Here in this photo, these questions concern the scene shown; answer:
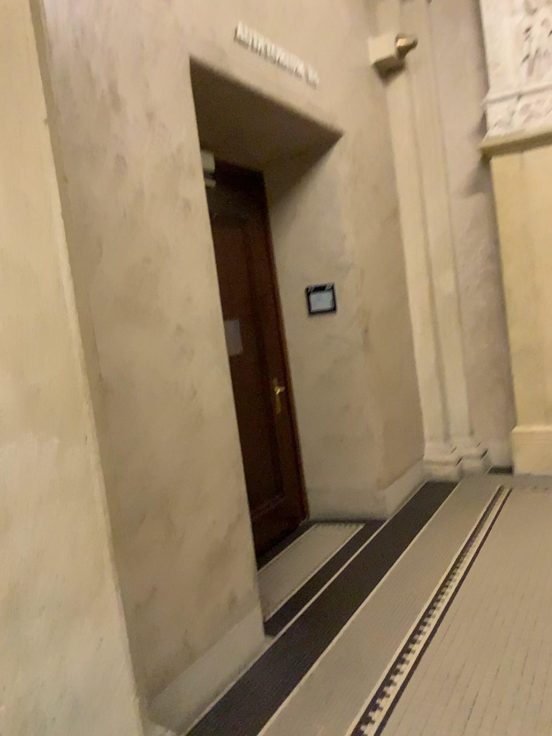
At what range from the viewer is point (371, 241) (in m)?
4.51

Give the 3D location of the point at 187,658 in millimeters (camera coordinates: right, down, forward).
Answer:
(-350, 1136, 2375)

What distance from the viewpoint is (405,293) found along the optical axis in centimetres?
495

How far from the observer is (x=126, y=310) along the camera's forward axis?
2232 millimetres

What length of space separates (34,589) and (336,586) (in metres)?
2.23

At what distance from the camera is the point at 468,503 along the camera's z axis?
4355mm

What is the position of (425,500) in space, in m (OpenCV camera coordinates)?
(1.11, 1.00, 4.56)

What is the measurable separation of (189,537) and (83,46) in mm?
1853

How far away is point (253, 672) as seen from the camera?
260cm

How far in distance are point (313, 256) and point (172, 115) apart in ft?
6.20

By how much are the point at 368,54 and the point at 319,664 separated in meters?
4.28

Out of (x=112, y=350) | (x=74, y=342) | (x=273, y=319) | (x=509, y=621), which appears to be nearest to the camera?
(x=74, y=342)

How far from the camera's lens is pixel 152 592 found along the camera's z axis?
2.23 m

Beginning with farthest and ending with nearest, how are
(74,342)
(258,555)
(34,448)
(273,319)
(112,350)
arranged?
1. (273,319)
2. (258,555)
3. (112,350)
4. (74,342)
5. (34,448)

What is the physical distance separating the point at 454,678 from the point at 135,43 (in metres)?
2.76

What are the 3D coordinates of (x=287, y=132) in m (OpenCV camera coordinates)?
(0.06, -1.45, 3.81)

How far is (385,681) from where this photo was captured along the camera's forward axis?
2.43 metres

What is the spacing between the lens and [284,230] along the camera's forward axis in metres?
4.35

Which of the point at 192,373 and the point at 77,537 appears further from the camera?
the point at 192,373

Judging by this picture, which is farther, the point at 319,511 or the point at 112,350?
the point at 319,511

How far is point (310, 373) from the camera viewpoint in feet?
14.5

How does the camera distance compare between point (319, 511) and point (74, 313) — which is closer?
point (74, 313)

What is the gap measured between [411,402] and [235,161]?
7.58ft
